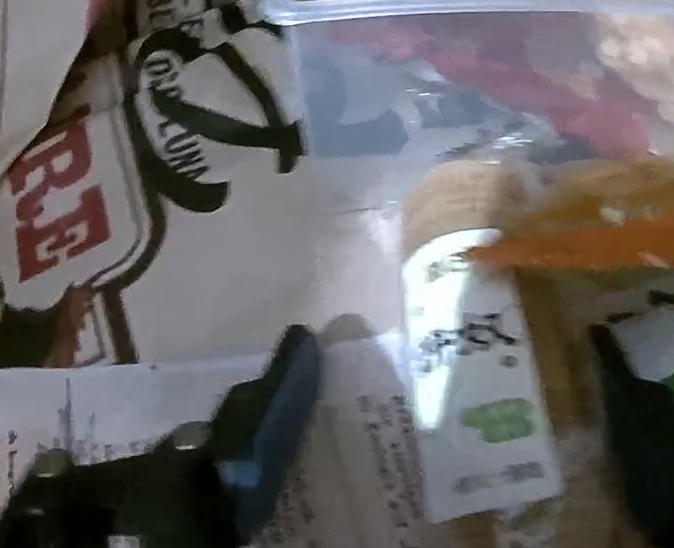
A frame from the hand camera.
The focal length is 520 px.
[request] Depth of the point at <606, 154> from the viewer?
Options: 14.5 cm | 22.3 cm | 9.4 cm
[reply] 14.5 cm
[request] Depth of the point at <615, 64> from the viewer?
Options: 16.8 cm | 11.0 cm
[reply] 11.0 cm
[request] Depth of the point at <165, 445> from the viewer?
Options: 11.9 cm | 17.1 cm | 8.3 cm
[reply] 8.3 cm
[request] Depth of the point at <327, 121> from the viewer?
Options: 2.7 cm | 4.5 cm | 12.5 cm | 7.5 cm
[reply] 12.5 cm
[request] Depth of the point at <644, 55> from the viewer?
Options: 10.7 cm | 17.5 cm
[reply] 10.7 cm
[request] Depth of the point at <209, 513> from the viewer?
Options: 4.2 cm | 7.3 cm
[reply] 7.3 cm
